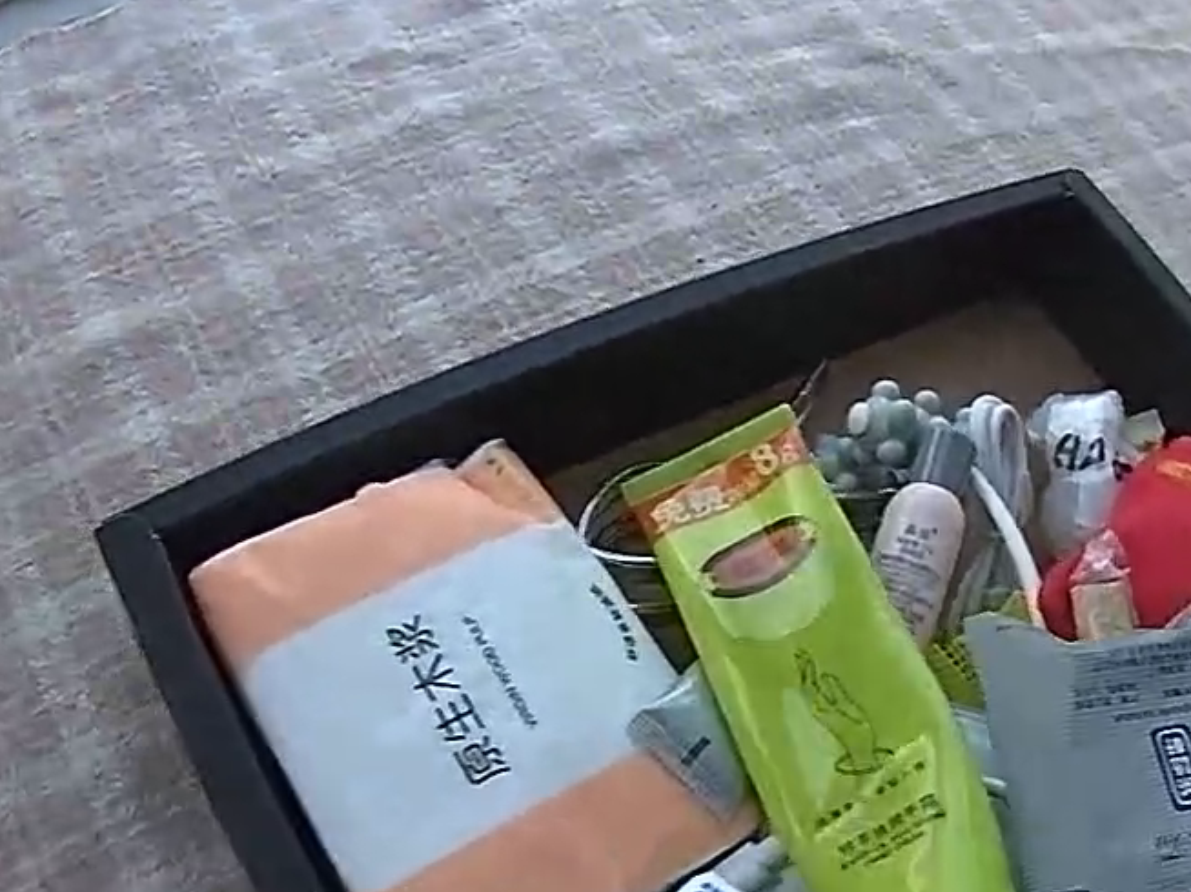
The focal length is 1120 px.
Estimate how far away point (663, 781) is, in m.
0.229
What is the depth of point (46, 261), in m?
0.287
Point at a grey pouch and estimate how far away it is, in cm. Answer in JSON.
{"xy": [1155, 772], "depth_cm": 21.7}
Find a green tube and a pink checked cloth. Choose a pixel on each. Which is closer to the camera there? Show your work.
Green tube: pixel (836, 723), depth ≈ 22.7 cm
Pink checked cloth: pixel (181, 195), depth ≈ 30.8 cm
Depths: 22.7 < 30.8
Closer: green tube
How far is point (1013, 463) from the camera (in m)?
0.297
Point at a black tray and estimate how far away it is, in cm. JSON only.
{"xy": [545, 368], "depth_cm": 26.6}
